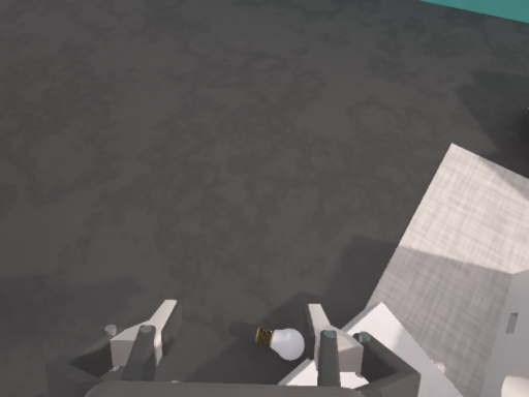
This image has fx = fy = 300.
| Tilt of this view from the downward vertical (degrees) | 26 |
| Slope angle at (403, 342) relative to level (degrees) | 0 |
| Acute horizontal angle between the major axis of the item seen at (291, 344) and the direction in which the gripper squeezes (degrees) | 15 |
